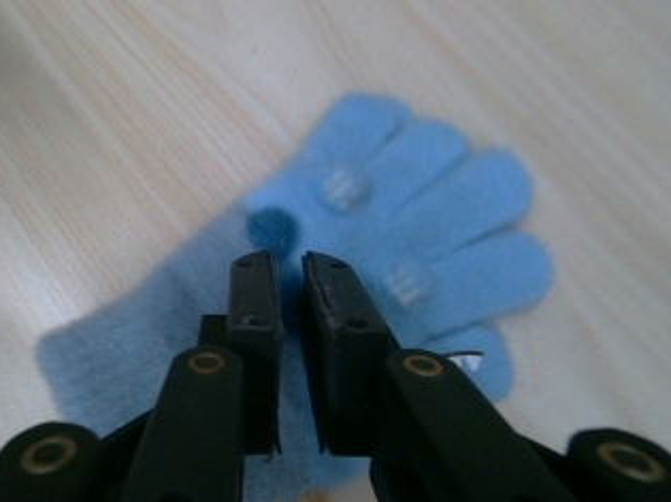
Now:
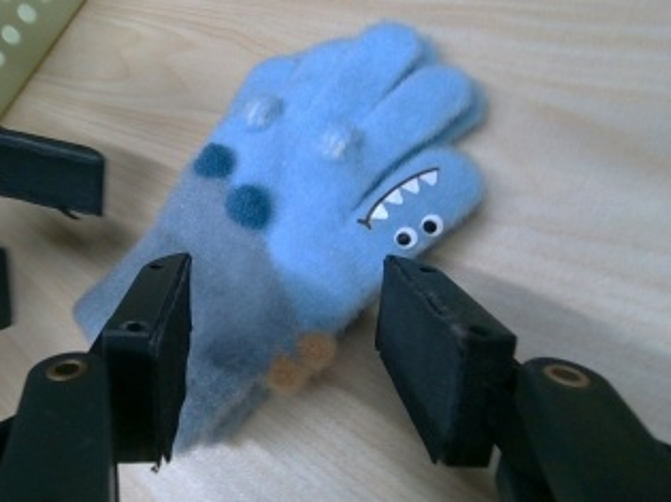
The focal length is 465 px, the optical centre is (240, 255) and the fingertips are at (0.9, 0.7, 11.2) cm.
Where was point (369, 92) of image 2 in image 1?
[461, 231]
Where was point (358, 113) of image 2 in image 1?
[439, 251]
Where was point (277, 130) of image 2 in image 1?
[357, 225]
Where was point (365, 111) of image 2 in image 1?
[446, 251]
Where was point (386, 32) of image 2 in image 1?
[504, 166]
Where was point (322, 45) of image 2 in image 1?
[433, 124]
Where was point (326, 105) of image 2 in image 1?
[415, 224]
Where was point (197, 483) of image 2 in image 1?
out of view
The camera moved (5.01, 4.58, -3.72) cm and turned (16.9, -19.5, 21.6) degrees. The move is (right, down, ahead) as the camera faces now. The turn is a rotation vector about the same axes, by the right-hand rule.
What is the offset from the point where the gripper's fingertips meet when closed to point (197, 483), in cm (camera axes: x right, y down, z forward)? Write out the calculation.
Match in image 1: out of view, so can't triangulate
Depth by eye ≈ 13.4 cm
Right of the camera = (x - centre x) * depth / focal length = (197 - 240) * 13.4 / 465 = -1.2 cm
Down from the camera = (y - centre y) * depth / focal length = (483 - 255) * 13.4 / 465 = 6.6 cm
From the fingertips = (right, down, depth) - fingertips = (-1.2, 6.6, 13.4) - (0.9, 0.7, 11.2) = (-2.1, 5.9, 2.2) cm
Between the fingers? no
